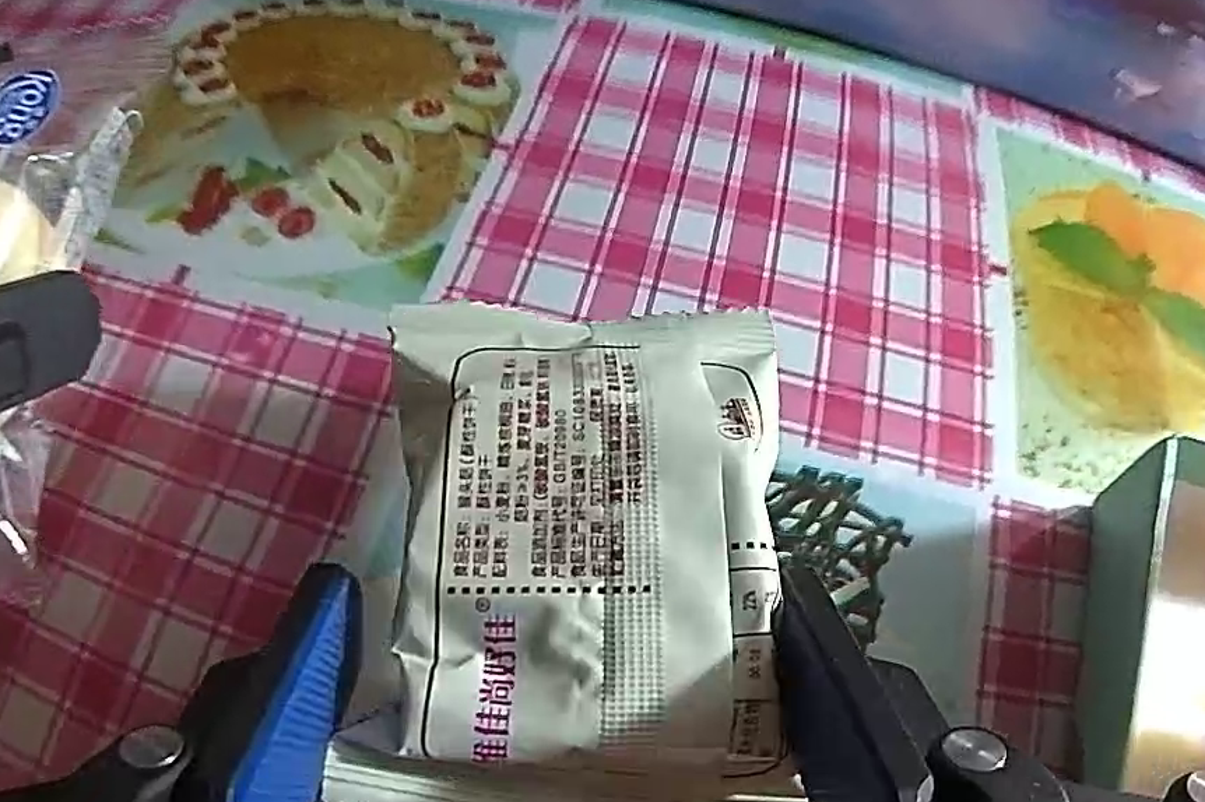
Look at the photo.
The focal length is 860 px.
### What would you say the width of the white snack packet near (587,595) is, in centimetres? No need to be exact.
5 cm, roughly.

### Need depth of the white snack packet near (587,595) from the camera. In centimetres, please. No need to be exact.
11 cm, roughly.

